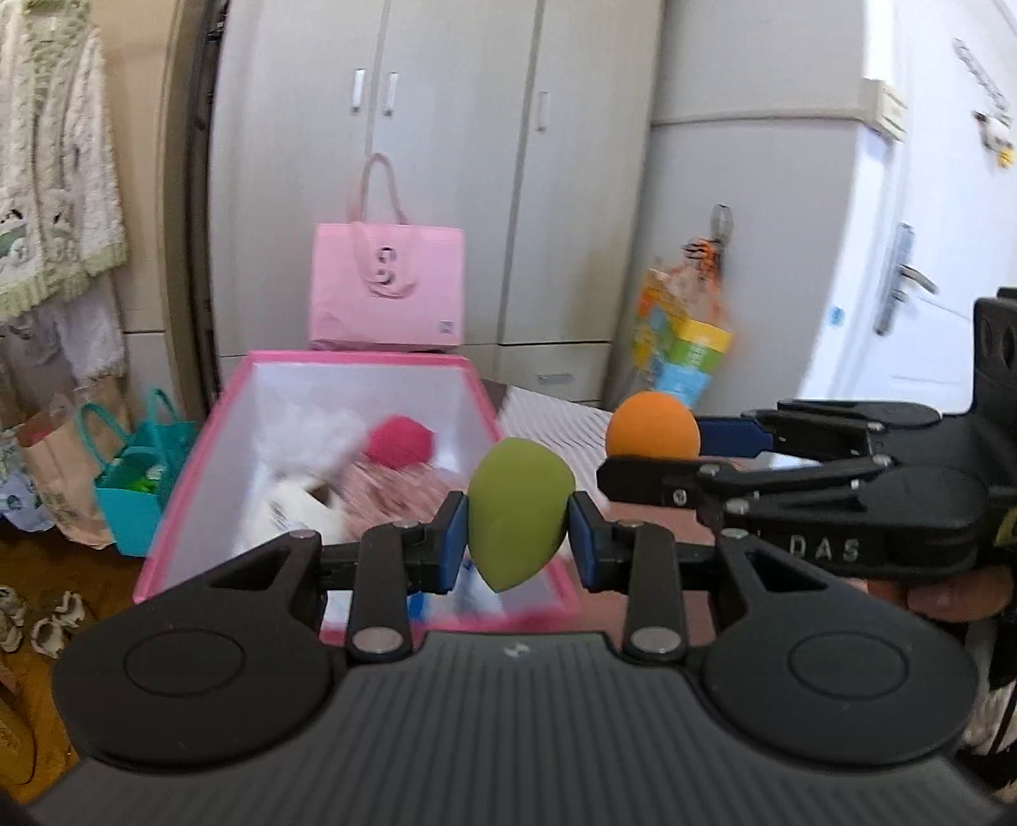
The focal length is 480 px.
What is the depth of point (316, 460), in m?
0.32
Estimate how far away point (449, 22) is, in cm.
79.5
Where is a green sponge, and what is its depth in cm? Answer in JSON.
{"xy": [520, 488], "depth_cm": 13.9}
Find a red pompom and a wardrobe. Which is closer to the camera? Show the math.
Red pompom: pixel (400, 443), depth ≈ 36.0 cm
Wardrobe: pixel (510, 115), depth ≈ 94.9 cm
Compare the depths: 36.0 < 94.9
Closer: red pompom
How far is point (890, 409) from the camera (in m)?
0.18
